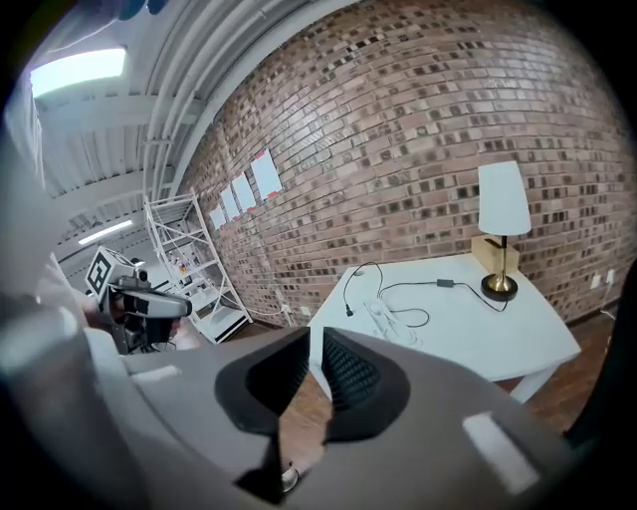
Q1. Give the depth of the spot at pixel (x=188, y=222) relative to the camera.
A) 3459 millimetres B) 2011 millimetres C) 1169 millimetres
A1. B

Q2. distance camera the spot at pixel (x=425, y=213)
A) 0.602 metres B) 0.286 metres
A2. A

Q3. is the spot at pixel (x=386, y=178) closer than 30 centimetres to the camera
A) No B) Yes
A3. A

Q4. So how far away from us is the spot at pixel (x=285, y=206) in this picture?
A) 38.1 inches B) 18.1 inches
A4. A

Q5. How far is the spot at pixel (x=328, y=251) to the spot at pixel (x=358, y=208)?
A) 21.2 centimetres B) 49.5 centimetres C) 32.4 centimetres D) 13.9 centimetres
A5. C

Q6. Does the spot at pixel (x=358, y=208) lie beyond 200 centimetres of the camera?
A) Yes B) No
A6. B

